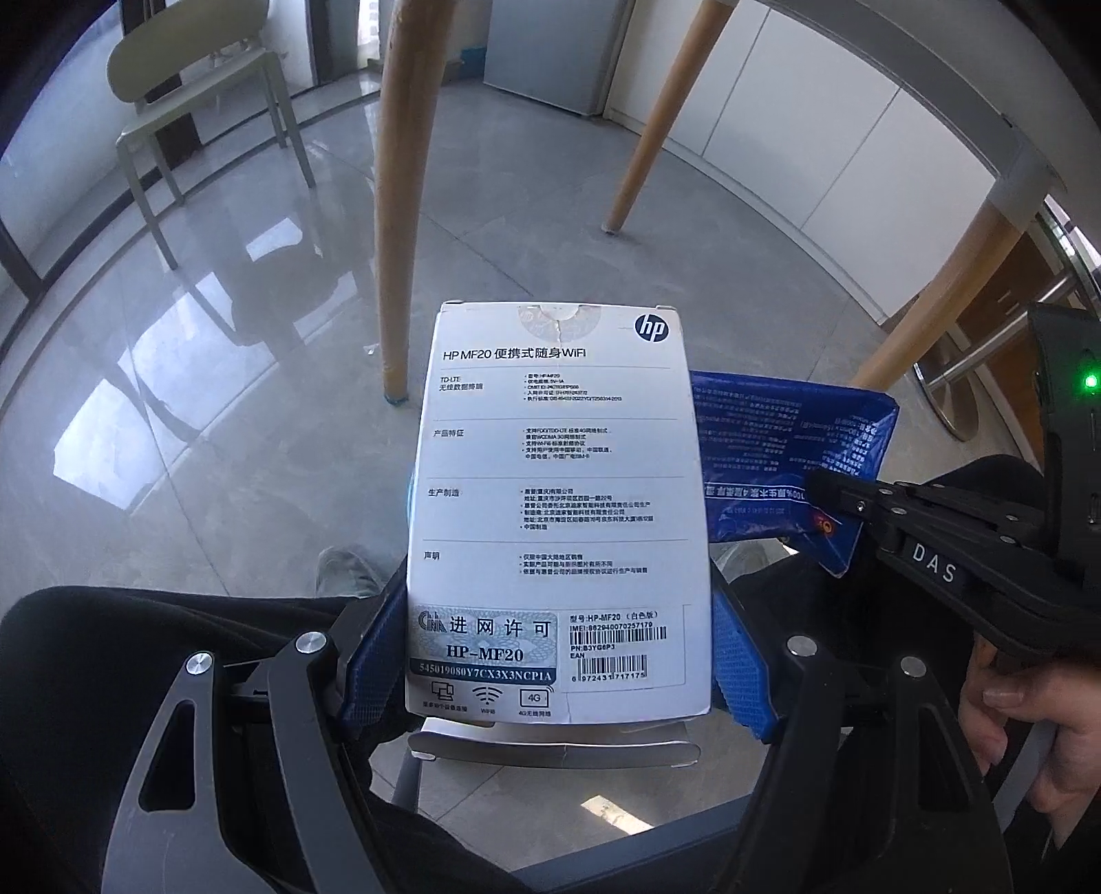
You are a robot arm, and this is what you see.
**Question:** In this image, is the stiff white box seen at (557, 509) narrower than 4 inches?
A) Yes
B) No
**Answer:** A

